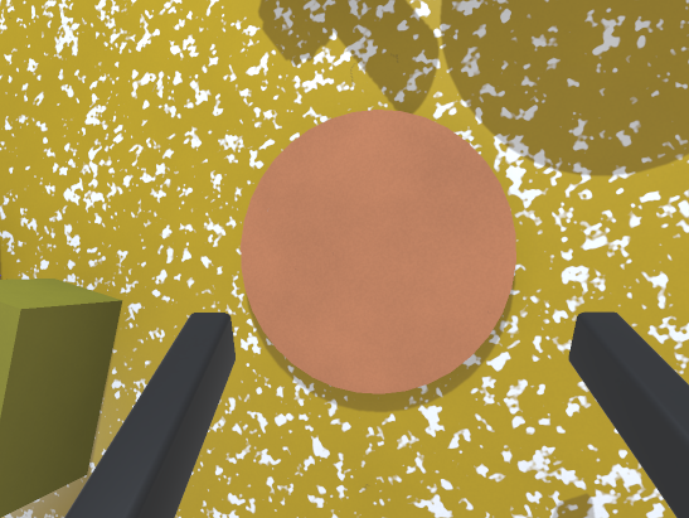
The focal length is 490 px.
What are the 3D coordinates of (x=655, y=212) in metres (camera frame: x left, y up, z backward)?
(-0.082, 0.012, -0.129)

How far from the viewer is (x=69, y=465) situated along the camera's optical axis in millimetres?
174

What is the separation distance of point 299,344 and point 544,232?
0.080m

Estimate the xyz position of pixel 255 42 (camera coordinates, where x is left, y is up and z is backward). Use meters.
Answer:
(0.030, 0.072, -0.165)

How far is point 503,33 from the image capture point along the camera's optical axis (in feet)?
0.464

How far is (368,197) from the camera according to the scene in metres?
0.148

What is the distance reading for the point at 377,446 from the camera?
0.150 metres

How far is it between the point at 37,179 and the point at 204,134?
7.6 cm

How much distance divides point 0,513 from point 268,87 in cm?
15.8

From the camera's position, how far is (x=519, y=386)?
0.453ft

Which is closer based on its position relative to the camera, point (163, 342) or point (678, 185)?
point (678, 185)

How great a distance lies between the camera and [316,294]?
153 millimetres

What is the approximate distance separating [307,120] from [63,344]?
0.107 meters

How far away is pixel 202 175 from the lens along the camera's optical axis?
0.170 m

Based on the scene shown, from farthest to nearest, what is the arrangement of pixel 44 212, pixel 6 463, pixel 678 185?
pixel 44 212
pixel 6 463
pixel 678 185

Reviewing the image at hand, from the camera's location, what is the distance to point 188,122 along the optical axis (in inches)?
6.79
